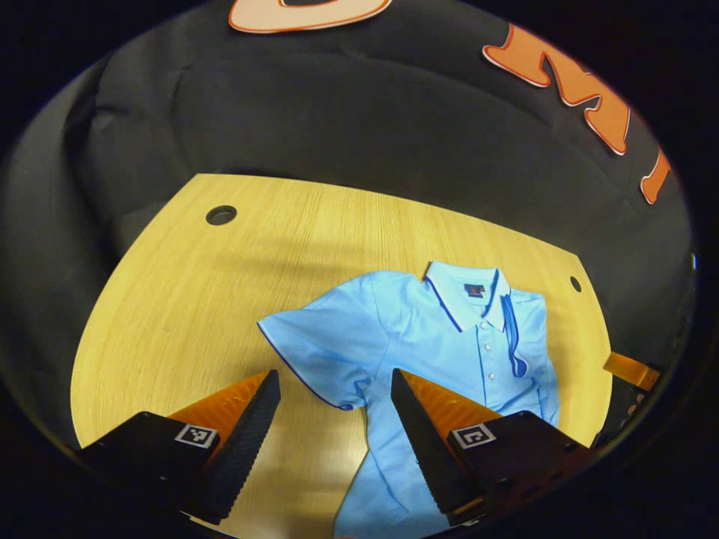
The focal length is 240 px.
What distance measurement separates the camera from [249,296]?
27.0 centimetres

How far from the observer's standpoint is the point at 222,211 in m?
0.36

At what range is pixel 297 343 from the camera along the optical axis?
244 mm

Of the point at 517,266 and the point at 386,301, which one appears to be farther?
the point at 517,266

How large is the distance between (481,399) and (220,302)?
1.168 feet

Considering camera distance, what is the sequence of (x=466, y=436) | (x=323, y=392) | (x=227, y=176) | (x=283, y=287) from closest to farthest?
(x=466, y=436) < (x=323, y=392) < (x=283, y=287) < (x=227, y=176)

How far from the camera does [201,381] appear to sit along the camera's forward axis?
0.19 m

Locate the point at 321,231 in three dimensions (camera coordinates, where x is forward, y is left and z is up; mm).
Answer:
(377, 60, 69)

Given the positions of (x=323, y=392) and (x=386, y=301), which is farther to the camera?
(x=386, y=301)

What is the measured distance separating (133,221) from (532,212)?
984 mm

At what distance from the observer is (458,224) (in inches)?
18.97

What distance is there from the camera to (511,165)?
34.0 cm

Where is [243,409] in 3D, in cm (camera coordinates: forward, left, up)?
(8.7, 5.4, -7.8)

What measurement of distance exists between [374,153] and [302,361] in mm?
380

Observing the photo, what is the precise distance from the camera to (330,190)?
462 millimetres

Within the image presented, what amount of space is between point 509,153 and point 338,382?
0.48 meters

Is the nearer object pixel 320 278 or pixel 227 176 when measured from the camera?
pixel 320 278

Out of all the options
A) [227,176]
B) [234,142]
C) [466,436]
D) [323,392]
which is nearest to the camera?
[466,436]

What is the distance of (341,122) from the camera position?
1.045 ft

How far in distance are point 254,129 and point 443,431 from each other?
1.617 feet

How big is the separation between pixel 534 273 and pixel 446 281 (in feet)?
0.93

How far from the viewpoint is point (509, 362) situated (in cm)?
27.7

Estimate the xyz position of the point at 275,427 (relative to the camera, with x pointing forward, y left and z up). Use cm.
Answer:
(18.3, 8.1, -18.4)
